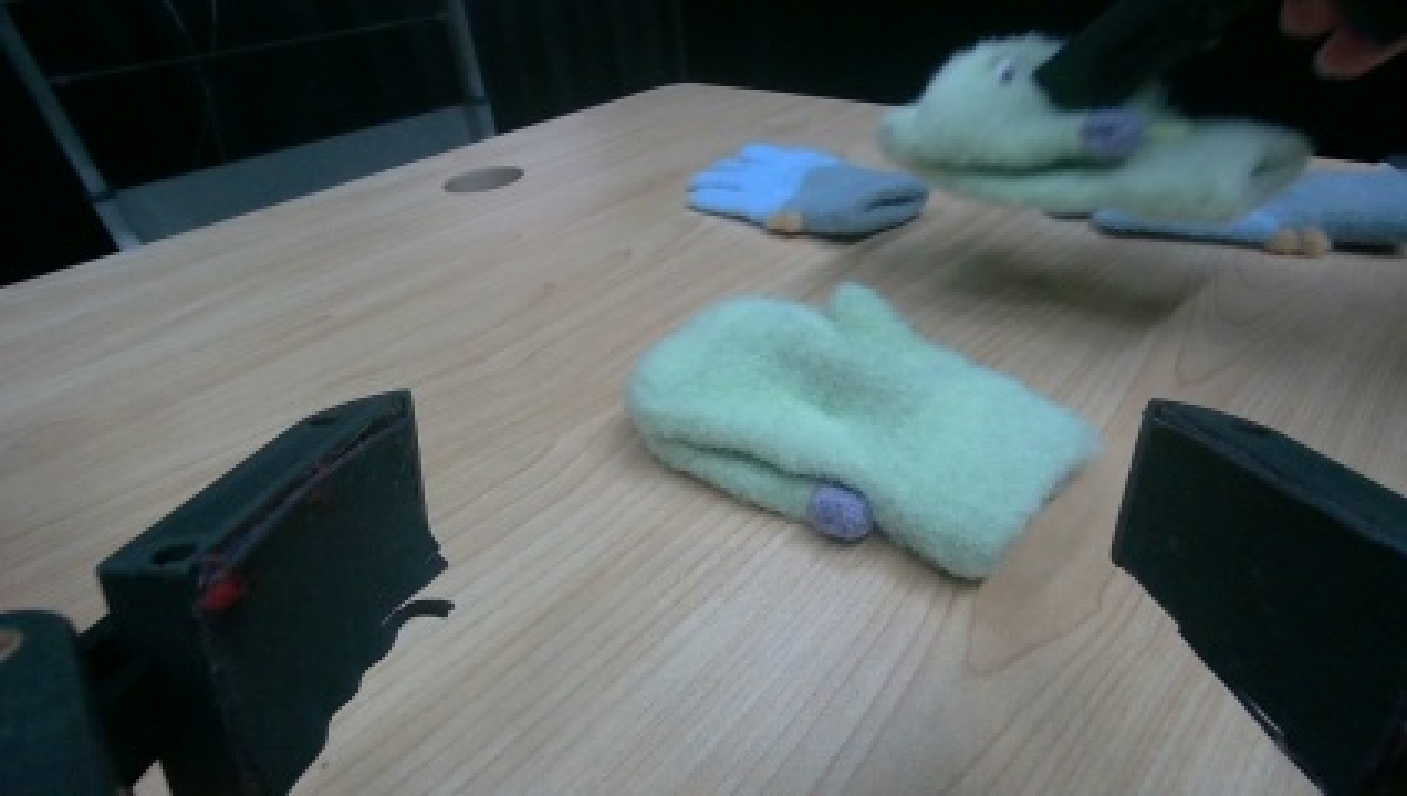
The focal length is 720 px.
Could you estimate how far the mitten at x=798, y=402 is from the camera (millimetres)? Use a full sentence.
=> The distance from the camera to the mitten at x=798, y=402 is 190 millimetres.
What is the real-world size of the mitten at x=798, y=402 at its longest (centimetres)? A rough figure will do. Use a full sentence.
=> The actual length of the mitten at x=798, y=402 is close to 10 centimetres.
